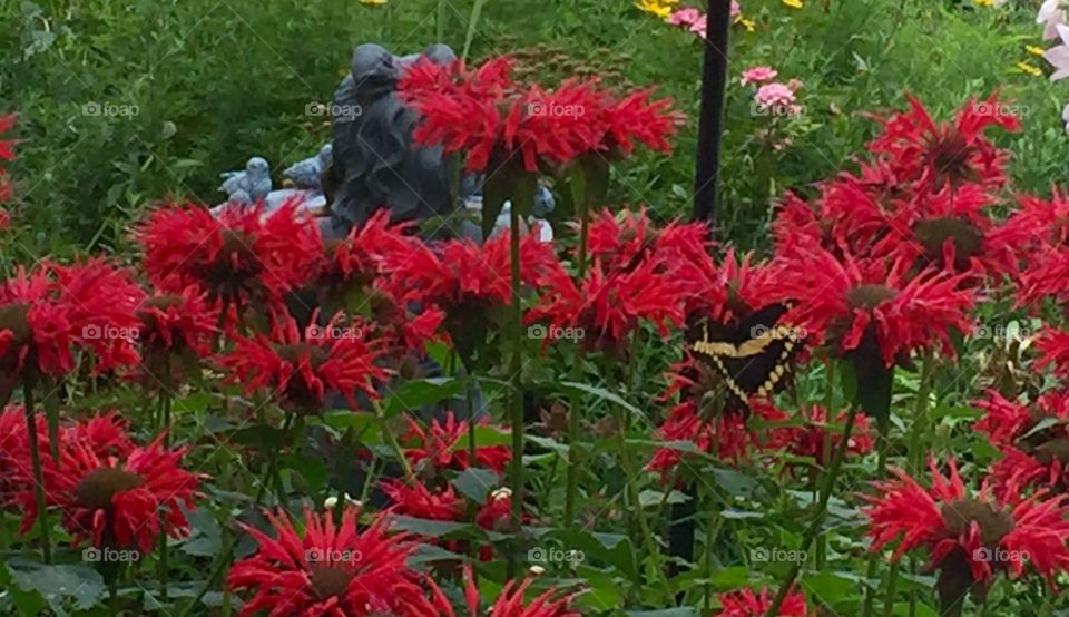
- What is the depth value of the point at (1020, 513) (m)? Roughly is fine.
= 1.4
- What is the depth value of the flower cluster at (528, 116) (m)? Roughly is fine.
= 1.5
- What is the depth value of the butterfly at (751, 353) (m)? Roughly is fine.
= 1.6
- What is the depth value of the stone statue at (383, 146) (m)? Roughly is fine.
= 2.3
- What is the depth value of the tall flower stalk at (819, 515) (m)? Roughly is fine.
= 1.5
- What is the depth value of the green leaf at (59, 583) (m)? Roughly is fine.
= 1.4
